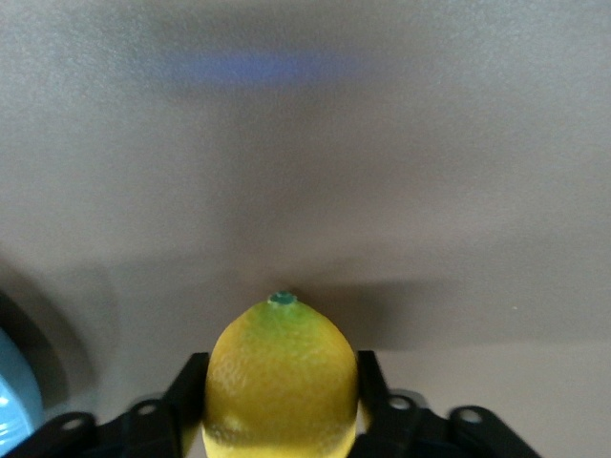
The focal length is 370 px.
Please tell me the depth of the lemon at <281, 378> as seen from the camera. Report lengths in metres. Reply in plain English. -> The lemon at <281, 378> lies at roughly 0.120 meters from the camera.
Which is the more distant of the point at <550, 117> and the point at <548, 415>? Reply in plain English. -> Of the pair the point at <550, 117> and the point at <548, 415>, the one farther out is the point at <548, 415>.
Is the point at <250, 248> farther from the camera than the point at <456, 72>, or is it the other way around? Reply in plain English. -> Between the point at <250, 248> and the point at <456, 72>, the more distant from the lens is the point at <250, 248>.
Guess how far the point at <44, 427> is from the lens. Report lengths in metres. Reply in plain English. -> The distance from the camera to the point at <44, 427> is 0.102 meters.
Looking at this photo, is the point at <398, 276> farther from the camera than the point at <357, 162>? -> Yes.
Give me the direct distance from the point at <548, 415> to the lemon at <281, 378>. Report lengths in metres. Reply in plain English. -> The lemon at <281, 378> lies at a distance from the point at <548, 415> of about 0.142 meters.
